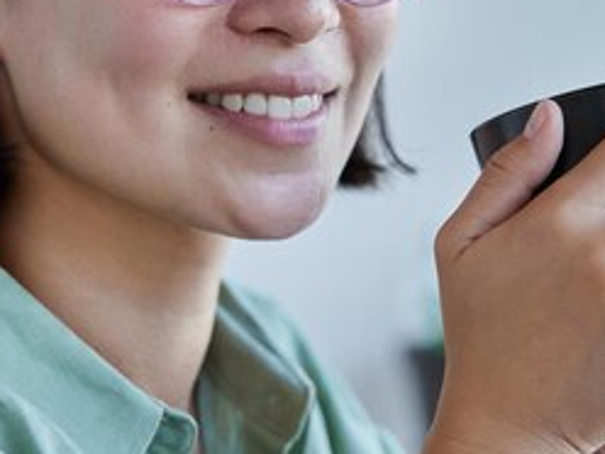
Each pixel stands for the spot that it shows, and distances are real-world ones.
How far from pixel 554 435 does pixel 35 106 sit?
0.29 meters

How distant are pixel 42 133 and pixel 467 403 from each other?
9.6 inches

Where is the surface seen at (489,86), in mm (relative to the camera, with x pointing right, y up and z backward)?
(219, 164, -2252)

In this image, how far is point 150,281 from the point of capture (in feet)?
3.08

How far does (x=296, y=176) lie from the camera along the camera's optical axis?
2.85ft

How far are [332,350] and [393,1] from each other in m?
1.38

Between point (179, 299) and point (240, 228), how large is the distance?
0.11 metres

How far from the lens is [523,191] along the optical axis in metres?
0.82

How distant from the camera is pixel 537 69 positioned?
2288 millimetres

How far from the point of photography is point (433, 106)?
2.24 metres

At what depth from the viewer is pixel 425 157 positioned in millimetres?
2215

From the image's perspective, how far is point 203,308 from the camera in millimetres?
974

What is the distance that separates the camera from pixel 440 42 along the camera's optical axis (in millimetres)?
2248

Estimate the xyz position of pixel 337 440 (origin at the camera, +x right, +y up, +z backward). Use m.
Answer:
(0.02, -0.12, -1.07)

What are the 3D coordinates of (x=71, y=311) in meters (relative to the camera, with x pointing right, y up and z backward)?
(-0.11, -0.04, -0.93)

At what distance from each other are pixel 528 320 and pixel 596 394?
0.04 m

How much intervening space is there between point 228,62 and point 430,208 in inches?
55.1

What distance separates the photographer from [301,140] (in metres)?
0.87
